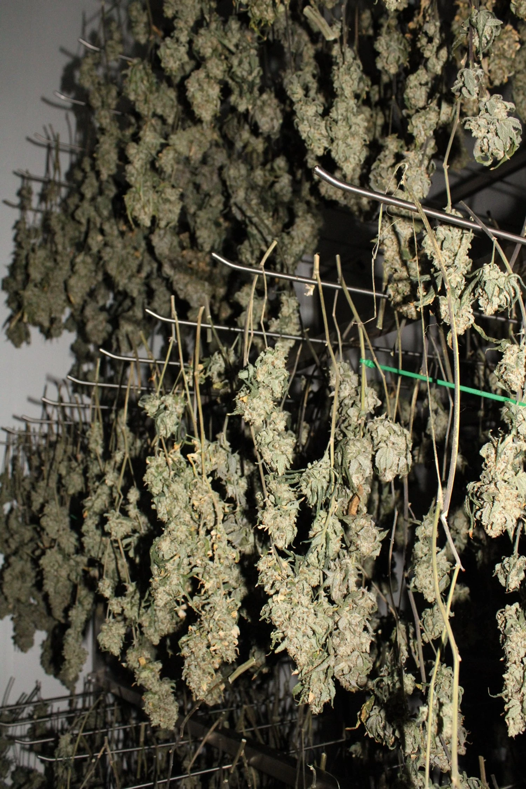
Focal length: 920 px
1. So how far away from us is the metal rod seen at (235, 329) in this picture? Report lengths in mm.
1368
